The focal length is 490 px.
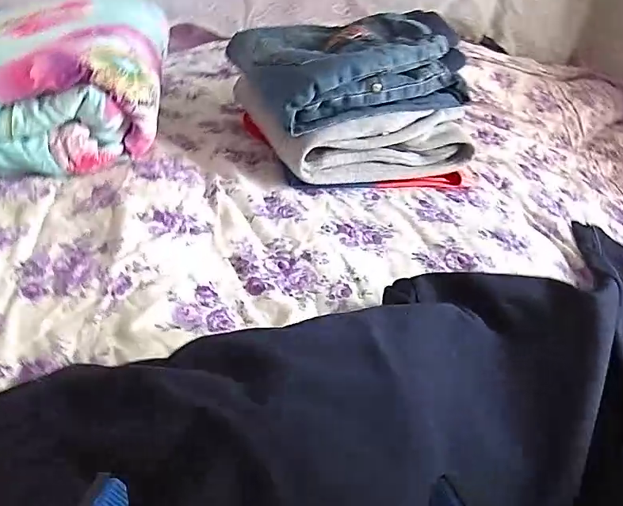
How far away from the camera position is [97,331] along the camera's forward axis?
0.259 meters

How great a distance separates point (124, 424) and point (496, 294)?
252 millimetres

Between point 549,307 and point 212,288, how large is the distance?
8.93 inches

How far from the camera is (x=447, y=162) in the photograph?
1.743 feet

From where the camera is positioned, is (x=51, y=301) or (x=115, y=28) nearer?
(x=51, y=301)

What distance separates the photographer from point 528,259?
434 mm

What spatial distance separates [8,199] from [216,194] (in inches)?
7.29

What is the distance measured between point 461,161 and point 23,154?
1.476 feet

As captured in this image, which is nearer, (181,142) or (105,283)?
(105,283)

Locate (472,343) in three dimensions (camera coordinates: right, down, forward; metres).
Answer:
(0.097, 0.051, 0.278)

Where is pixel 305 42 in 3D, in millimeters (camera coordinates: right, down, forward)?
(-3, -232, 498)

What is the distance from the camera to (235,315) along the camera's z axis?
299 mm

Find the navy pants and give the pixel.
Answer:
[322,472]

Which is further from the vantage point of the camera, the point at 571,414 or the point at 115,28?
the point at 115,28

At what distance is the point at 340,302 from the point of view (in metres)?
0.333

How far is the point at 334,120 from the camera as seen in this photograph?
17.56 inches

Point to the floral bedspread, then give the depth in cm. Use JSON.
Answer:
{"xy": [139, 249], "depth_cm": 31.8}

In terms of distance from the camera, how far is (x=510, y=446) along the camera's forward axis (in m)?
0.233

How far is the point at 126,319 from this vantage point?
10.53 inches
